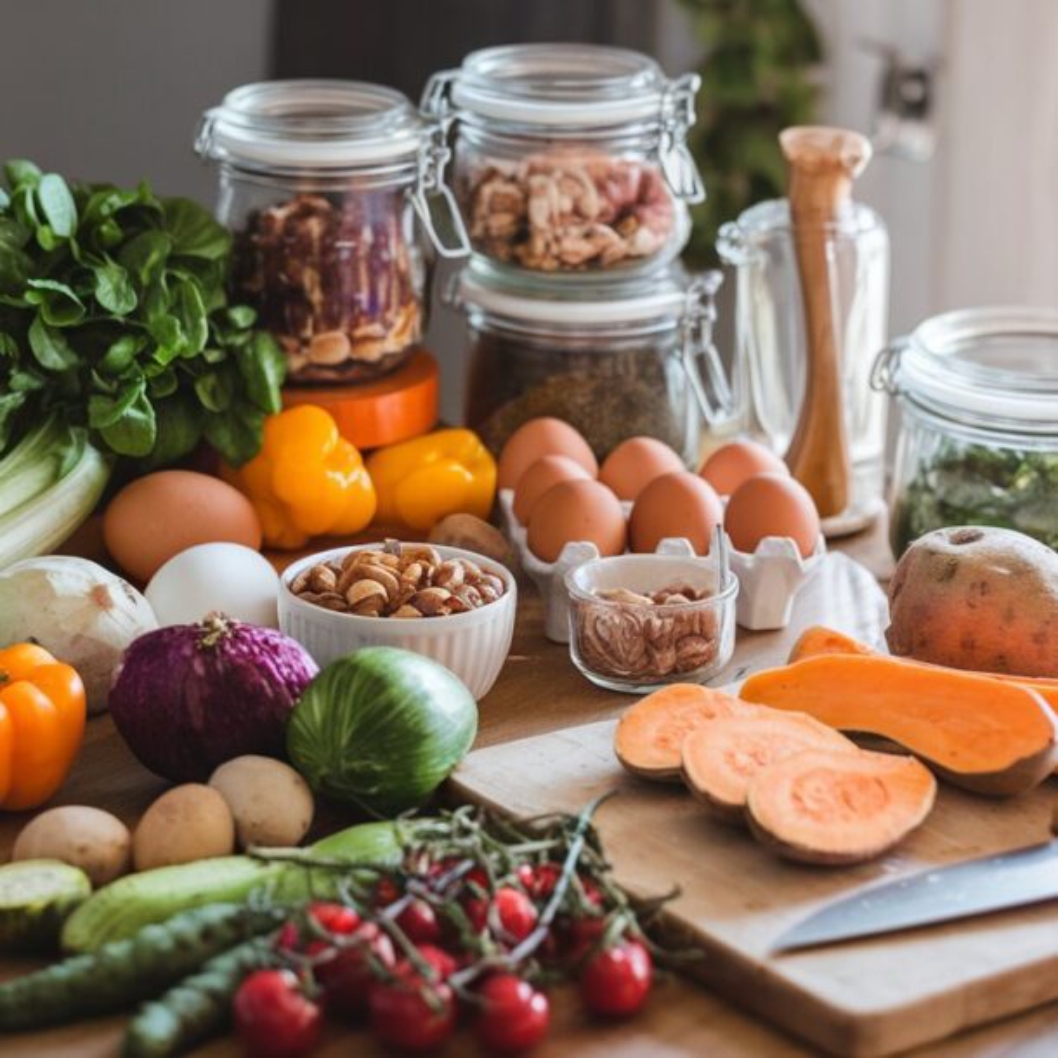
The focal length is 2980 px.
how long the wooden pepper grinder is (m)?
Looks like 0.2m.
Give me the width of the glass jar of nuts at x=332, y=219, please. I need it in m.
roughly 0.1m
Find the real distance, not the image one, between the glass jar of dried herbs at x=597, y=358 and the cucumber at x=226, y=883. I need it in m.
About 0.5m apart.
